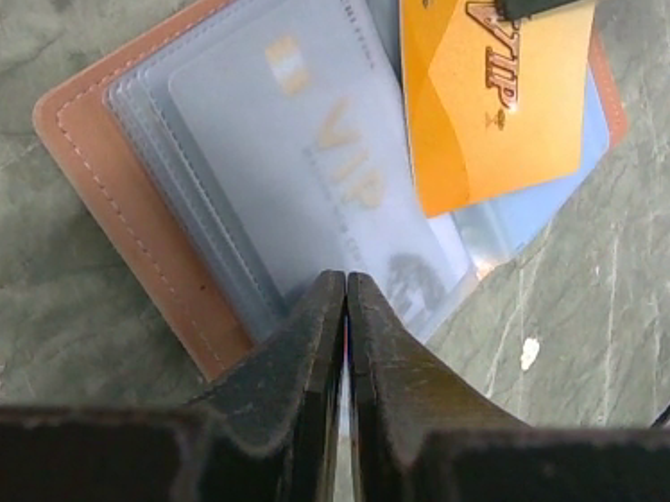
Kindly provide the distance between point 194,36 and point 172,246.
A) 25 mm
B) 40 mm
B
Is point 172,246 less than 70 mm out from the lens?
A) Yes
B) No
B
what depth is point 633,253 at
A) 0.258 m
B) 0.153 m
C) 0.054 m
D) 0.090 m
A
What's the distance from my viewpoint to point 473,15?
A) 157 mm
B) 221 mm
A
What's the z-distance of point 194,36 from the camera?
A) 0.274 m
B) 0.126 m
B
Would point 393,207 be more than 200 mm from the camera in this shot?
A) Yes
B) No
B
